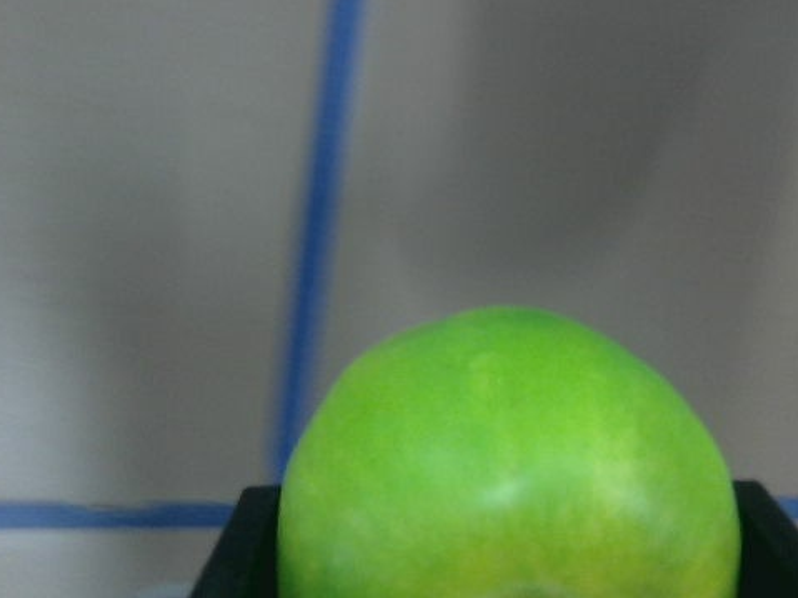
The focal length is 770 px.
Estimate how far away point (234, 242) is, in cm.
23.9
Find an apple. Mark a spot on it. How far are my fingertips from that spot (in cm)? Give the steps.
Where the fingertips would meet: at (497, 505), depth ≈ 16.0 cm
Apple: at (497, 470), depth ≈ 11.9 cm
Ahead = object depth - fingertip depth = 11.9 - 16.0 = -4.1 cm
Right of the fingertips ≈ -0.3 cm
Down from the fingertips ≈ -2.0 cm
Distance = sqrt(ahead^2 + right^2 + down^2) = sqrt((-4.1)^2 + (-0.3)^2 + (-2.0)^2) = 4.6 cm
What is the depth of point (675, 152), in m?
0.260
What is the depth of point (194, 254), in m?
0.237
